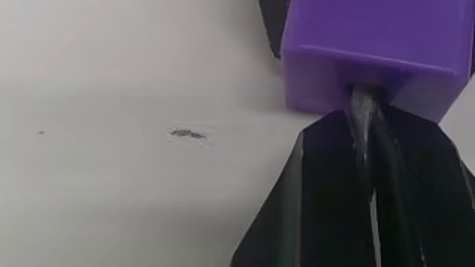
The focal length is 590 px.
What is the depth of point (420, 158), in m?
0.076
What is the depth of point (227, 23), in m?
0.120
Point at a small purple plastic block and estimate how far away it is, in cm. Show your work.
Pixel: (381, 12)
Endpoints: (292, 2), (474, 18)
Span in pixels = √((474 − 292)² + (18 − 2)²) = 183 px
Physical span ≈ 2.9 cm
Depth = focal length × physical span ÷ span in pixels = 590 × 2.9 ÷ 183 = 9.3 cm
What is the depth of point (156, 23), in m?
0.120
